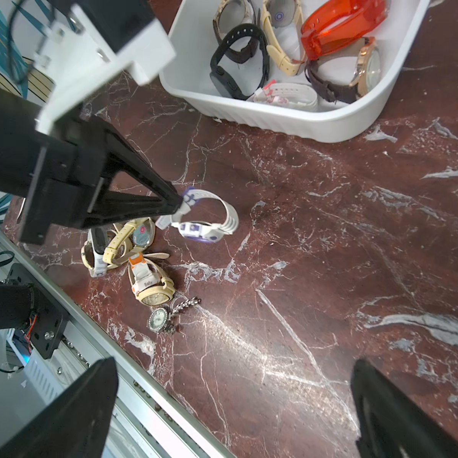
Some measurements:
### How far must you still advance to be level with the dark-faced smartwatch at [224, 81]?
Still 9.6 inches.

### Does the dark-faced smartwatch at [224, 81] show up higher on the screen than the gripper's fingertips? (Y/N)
Y.

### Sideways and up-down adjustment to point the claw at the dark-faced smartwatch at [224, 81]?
The move is 0.3 inches to the left and 3.7 inches up.

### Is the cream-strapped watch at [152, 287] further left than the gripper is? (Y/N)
Y.

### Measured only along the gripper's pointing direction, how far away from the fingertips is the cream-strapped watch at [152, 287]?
6.4 inches from the fingertips.

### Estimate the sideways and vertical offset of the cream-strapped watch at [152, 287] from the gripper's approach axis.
Aligning the claw with the cream-strapped watch at [152, 287] in the tool frame takes 3.4 inches to the left and 3.8 inches down.

